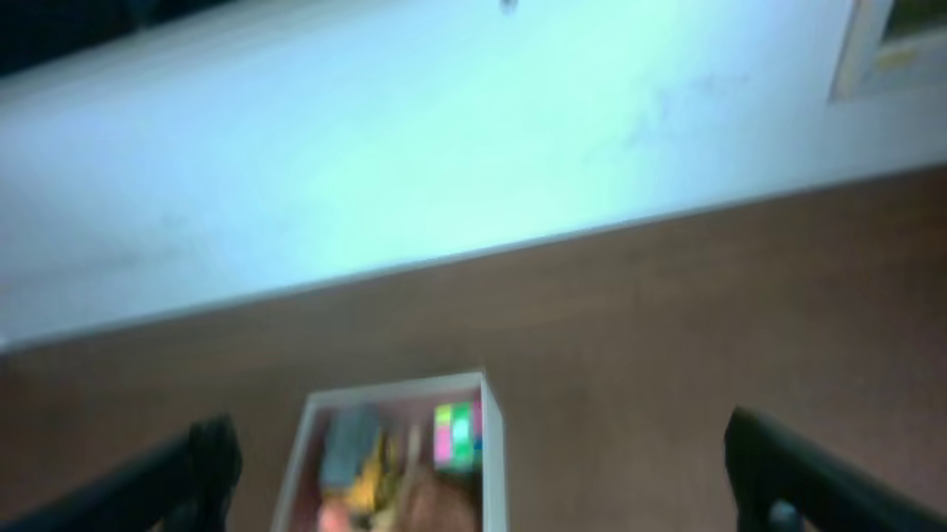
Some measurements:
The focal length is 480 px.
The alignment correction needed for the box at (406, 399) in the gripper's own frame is 6.8 centimeters left and 26.6 centimeters down.
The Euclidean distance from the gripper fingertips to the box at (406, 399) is 42.6 centimeters.
